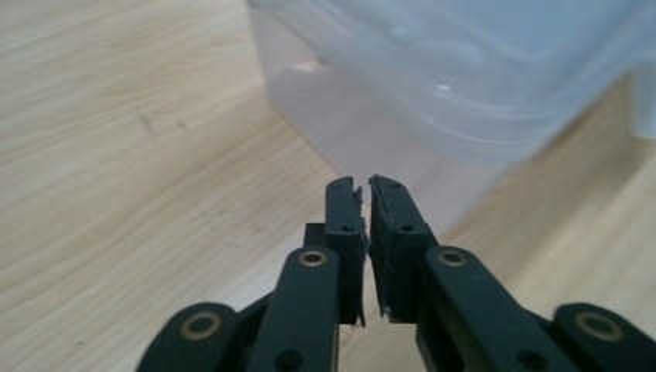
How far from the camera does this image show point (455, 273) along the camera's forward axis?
6.6cm

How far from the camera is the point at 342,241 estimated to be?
8.0 cm

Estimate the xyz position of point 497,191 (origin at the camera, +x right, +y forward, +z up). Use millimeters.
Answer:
(111, 219, -3)

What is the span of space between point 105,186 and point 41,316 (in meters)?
0.080

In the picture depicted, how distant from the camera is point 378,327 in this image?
17.7 centimetres

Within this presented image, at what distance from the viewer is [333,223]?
84mm

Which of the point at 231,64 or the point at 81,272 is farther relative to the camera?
the point at 231,64

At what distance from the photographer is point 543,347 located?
0.159 ft

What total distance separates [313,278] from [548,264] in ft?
0.608

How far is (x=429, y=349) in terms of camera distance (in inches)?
2.71

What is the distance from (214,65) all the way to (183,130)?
69mm

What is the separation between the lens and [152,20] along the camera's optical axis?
0.995 ft

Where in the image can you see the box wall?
(464, 70)

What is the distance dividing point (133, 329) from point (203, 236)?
2.31 inches

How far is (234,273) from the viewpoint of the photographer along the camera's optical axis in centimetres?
18.9

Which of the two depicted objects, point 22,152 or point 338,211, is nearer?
point 338,211

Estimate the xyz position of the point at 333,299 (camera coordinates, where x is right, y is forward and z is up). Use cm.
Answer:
(0.1, 6.0, -2.0)
